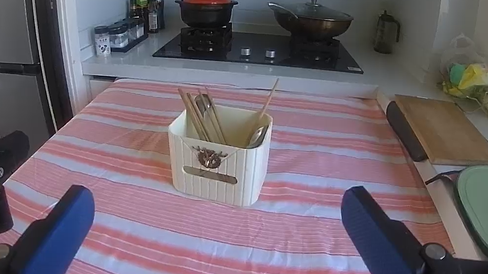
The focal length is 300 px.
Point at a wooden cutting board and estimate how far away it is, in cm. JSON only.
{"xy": [441, 126], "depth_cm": 58.5}
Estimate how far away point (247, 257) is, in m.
0.401
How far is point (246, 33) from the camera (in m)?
1.378
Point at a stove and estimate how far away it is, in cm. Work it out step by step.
Location: (217, 44)
Endpoints: (172, 39), (349, 54)
Size in pixels = √((349 - 172)² + (54 - 39)²) = 178 px
True size ≈ 74.4 cm
Distance = focal length · true size / size in pixels = 300 · 74.4 / 178 = 125.4 cm
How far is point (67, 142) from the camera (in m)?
0.650
